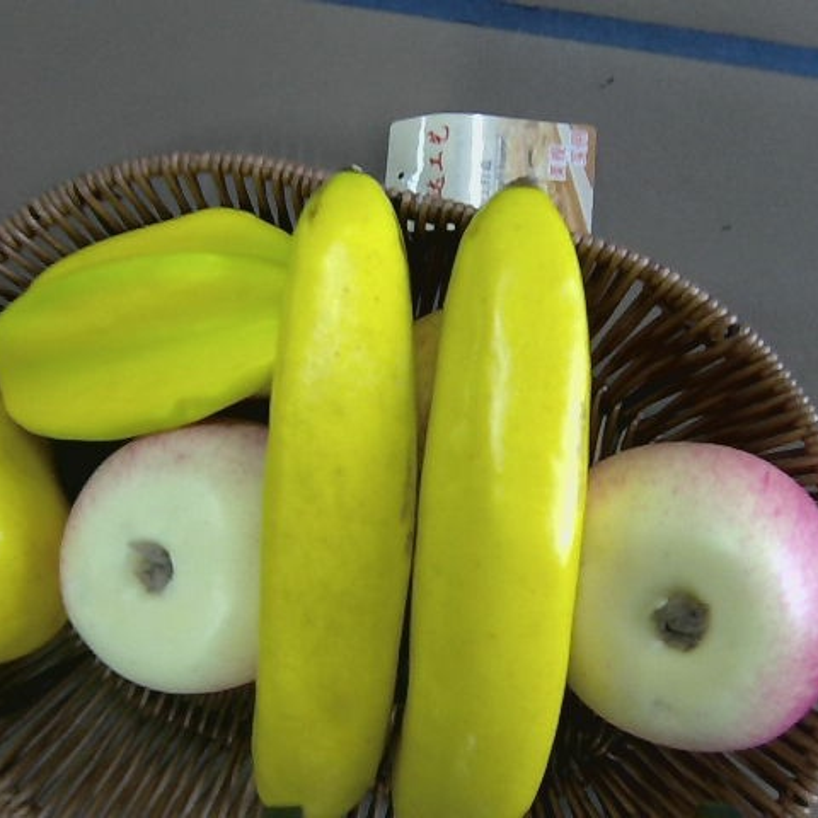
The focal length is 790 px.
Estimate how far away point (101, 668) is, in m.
0.282
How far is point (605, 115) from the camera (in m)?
0.272
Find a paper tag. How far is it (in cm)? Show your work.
Position in the image: (459, 157)
Opposite edges: (387, 158), (593, 180)
Size in the image = sqrt((593 - 387)**2 + (180 - 158)**2) = 207 px
Real size ~ 7.2 cm
Distance from the camera = focal length * real size / size in the image = 790 * 7.2 / 207 = 27.5 cm
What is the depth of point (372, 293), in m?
0.195
